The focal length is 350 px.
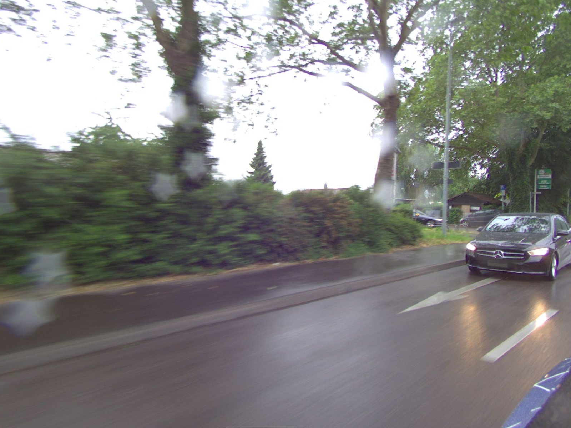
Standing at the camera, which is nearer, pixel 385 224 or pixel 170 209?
pixel 170 209

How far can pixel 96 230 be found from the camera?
590 cm

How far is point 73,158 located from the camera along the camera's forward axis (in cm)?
685

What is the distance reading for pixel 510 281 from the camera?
8.21 metres

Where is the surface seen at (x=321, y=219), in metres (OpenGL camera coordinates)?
(1.04, -0.15, -10.55)

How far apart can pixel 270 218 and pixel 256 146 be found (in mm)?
42620

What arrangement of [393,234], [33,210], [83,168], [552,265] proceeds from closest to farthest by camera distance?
[33,210], [83,168], [552,265], [393,234]

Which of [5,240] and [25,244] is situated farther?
[25,244]

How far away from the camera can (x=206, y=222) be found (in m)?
7.55

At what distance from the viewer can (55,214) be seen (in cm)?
560

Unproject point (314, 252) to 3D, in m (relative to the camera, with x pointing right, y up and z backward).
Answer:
(0.79, -1.04, -10.05)

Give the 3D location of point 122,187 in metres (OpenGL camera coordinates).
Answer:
(-3.19, 0.50, -6.71)

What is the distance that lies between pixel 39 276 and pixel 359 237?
30.3 ft

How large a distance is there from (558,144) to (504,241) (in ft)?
101

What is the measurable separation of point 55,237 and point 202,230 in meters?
2.78

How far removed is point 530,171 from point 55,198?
3712 centimetres

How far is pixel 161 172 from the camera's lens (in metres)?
6.77

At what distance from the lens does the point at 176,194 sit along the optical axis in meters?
7.17

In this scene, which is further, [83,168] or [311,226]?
[311,226]

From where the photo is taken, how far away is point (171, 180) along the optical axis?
7247mm

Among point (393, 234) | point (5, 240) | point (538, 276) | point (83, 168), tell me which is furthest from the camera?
point (393, 234)

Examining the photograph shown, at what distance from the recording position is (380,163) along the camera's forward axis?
1438cm

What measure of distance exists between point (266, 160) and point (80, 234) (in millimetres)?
45447
